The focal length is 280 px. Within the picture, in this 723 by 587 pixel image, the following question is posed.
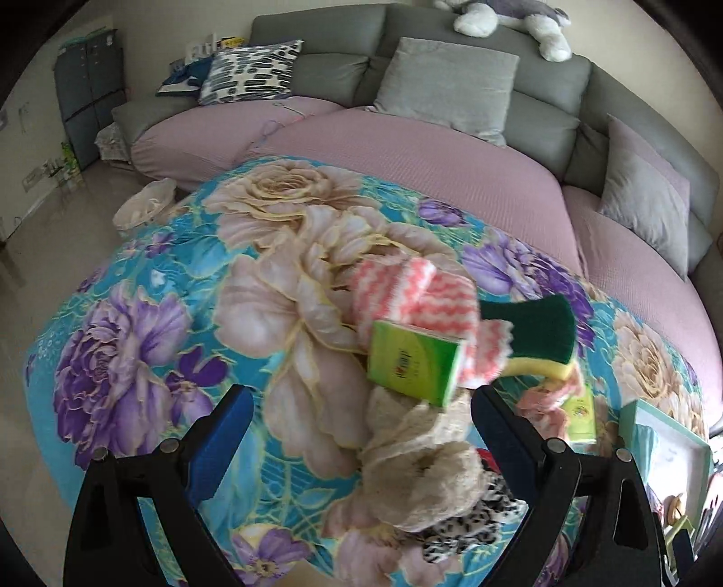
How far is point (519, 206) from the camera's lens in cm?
40.8

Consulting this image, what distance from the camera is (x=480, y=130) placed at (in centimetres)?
57.8

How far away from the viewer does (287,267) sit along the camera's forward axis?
27.0 cm

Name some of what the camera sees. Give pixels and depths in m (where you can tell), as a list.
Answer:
- yellow-green sponge [533, 342]: 0.175 m
- pink zigzag cloth [416, 297]: 0.219 m
- cream lace cloth [420, 460]
- green tissue pack [414, 368]: 0.178 m

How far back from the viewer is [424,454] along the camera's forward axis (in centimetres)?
15.0

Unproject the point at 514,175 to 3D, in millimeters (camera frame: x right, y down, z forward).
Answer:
(331, -291, 480)

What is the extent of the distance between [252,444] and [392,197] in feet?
1.109

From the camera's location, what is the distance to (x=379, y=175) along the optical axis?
415 millimetres

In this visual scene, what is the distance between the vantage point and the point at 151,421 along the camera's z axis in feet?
0.559

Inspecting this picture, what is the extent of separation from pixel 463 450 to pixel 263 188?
0.386 m

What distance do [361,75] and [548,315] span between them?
1.056 m

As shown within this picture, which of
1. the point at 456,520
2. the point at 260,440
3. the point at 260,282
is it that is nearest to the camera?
the point at 456,520

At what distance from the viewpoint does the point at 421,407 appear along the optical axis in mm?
169

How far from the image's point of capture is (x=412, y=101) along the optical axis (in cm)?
59.9

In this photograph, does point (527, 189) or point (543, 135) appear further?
point (543, 135)

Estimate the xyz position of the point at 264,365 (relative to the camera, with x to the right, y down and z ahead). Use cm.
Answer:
(-7.9, 4.5, 21.6)

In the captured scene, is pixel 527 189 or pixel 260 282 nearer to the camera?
pixel 260 282

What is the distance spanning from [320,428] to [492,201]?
0.426m
